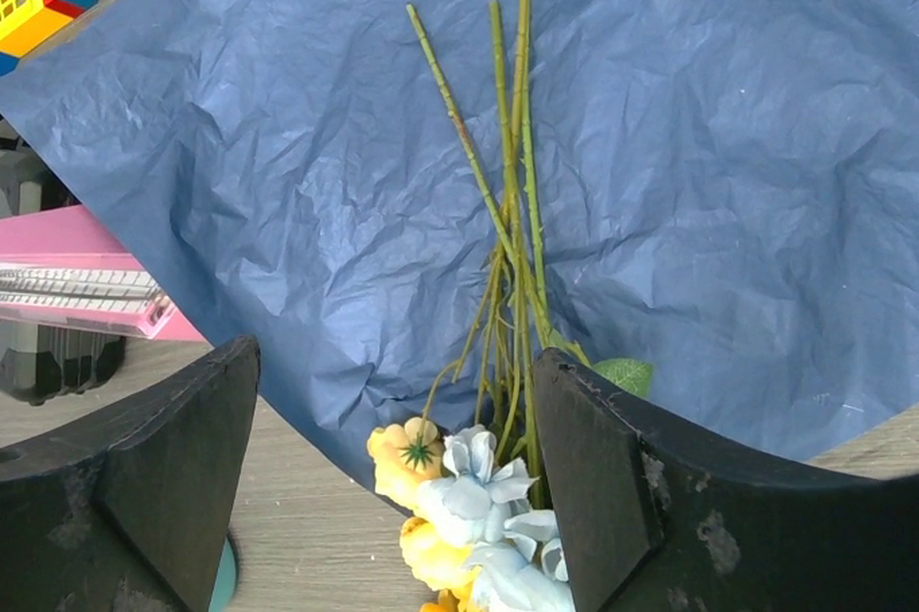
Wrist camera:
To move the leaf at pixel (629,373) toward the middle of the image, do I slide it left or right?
Left.
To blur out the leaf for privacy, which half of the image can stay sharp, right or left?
Left.
